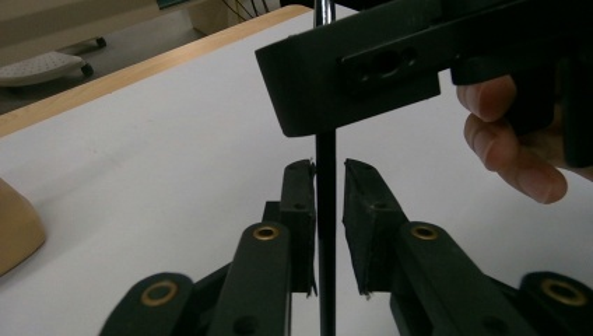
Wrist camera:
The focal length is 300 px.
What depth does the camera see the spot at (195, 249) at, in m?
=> The range from the camera to the spot at (195, 249) is 0.226 m.
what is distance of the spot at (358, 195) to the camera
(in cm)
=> Relative to the camera, the spot at (358, 195) sits at a depth of 8.6 cm.
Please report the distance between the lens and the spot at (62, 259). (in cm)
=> In this image, the depth of the spot at (62, 259) is roughly 22.6 cm.
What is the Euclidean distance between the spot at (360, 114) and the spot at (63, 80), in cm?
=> The spot at (63, 80) lies at a distance from the spot at (360, 114) of about 203.3 cm.
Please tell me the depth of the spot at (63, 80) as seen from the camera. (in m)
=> The depth of the spot at (63, 80) is 1.608 m.
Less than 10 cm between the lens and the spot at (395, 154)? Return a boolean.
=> false
